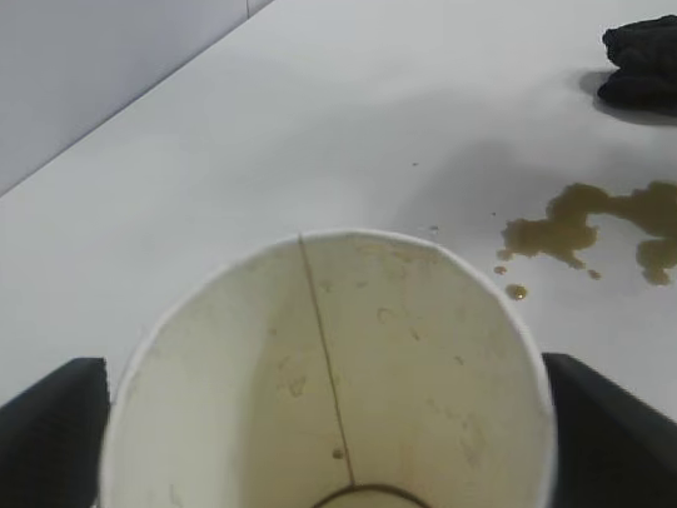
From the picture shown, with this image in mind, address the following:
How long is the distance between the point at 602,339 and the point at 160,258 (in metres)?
0.220

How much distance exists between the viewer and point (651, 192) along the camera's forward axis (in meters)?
0.356

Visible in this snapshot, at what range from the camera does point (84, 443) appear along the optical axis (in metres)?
0.110

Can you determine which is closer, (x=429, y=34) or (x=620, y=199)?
(x=620, y=199)

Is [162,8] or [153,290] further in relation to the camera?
[162,8]

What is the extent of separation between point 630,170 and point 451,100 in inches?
4.69

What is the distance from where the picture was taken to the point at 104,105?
40.9cm

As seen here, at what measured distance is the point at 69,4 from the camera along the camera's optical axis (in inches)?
14.02

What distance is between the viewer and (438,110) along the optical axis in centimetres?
41.8

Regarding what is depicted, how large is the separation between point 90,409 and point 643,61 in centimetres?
38.2

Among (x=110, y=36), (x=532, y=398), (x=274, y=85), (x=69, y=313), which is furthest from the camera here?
(x=274, y=85)

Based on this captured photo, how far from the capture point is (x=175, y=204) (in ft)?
1.206

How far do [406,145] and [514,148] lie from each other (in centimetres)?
6.5

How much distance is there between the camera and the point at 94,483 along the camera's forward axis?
110 mm

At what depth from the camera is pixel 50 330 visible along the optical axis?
1.026ft

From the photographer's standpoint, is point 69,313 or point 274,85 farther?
point 274,85

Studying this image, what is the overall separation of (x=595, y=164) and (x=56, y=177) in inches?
12.37

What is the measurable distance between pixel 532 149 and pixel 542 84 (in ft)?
0.231

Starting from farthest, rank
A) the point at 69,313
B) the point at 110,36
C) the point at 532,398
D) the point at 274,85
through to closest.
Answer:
1. the point at 274,85
2. the point at 110,36
3. the point at 69,313
4. the point at 532,398

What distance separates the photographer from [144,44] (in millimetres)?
418

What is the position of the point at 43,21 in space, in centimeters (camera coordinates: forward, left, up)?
(34.6, 15.9, 12.5)

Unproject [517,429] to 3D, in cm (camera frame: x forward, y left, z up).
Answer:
(11.8, -3.2, -3.2)

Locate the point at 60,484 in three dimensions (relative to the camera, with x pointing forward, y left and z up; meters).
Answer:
(0.102, 0.044, -0.036)
